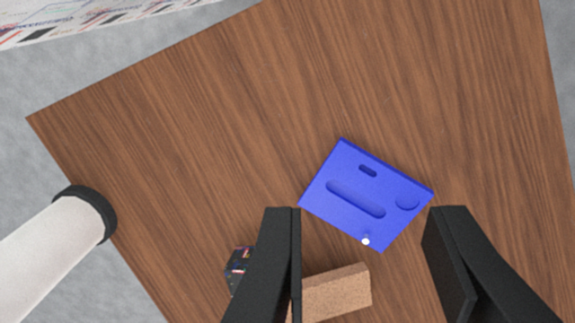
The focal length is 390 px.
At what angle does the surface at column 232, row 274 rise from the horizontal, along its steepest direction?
2°
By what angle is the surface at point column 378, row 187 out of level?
0°
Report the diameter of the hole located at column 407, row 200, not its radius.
24 mm
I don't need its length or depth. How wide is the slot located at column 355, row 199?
17 mm
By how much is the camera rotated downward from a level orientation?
60°
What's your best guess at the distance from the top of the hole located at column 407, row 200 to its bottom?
4 mm
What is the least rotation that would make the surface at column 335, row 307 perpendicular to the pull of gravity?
27°
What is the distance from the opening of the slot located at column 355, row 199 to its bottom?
5 mm
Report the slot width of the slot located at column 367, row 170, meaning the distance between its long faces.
8 mm
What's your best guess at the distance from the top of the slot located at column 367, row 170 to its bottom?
6 mm
